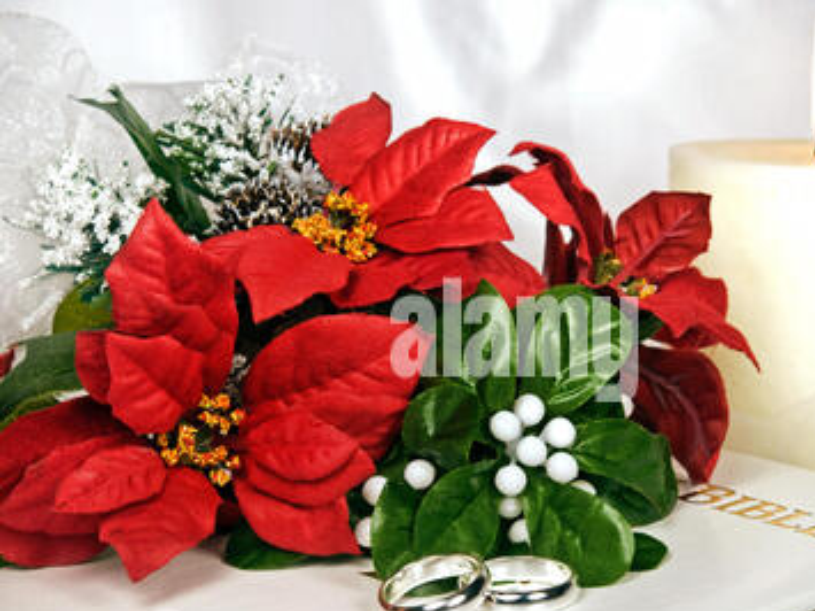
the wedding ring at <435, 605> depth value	418 mm
